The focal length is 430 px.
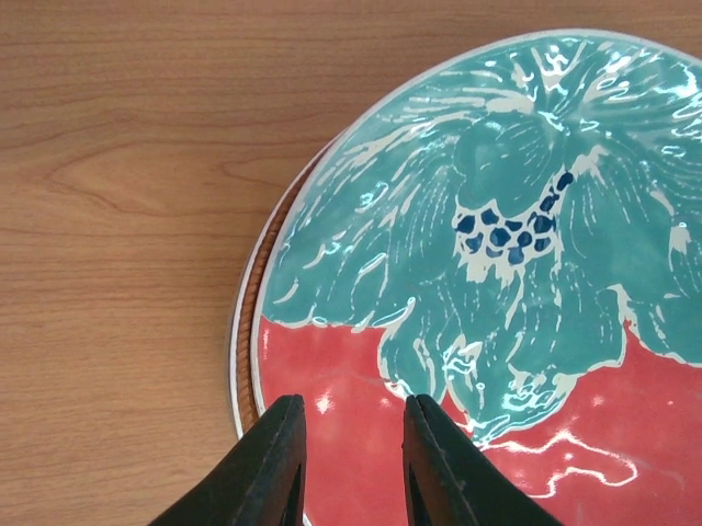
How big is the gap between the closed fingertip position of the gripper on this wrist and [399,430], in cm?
7.1

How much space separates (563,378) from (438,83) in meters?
0.117

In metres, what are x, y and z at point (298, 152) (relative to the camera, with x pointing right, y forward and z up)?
(-0.021, 0.188, 0.049)

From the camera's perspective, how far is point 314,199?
13.8 centimetres

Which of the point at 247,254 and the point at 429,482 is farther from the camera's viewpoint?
the point at 247,254

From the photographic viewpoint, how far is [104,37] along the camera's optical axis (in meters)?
0.175

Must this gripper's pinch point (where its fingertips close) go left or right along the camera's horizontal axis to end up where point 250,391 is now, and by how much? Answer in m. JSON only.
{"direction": "left", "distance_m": 0.033}

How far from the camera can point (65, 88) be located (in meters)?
0.174

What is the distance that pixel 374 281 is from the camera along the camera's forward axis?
0.154 metres

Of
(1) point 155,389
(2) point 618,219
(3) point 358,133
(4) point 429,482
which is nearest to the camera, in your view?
(4) point 429,482

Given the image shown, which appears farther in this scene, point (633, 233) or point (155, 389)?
point (155, 389)

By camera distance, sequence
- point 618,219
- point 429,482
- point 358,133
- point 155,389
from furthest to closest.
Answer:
1. point 155,389
2. point 618,219
3. point 358,133
4. point 429,482

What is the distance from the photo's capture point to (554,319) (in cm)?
16.1

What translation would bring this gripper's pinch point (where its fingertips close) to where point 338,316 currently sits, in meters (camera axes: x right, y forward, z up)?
(-0.005, 0.056, 0.017)

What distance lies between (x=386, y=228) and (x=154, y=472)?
144mm

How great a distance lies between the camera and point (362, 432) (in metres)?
0.154

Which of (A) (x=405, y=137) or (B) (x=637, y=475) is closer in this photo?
(A) (x=405, y=137)

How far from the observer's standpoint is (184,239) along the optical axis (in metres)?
0.182

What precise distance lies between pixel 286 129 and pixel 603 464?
187 mm

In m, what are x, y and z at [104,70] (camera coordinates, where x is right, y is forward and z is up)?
(-0.100, 0.176, 0.080)

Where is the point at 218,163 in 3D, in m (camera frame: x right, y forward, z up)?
(-0.055, 0.183, 0.043)

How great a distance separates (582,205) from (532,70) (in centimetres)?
5.2

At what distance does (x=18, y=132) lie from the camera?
172 mm

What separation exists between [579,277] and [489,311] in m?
0.037

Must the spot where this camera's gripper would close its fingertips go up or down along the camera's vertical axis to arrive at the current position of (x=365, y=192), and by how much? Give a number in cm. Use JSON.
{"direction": "up", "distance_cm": 5.9}

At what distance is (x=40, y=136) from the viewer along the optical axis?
17.3 centimetres

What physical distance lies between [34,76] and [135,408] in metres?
0.143
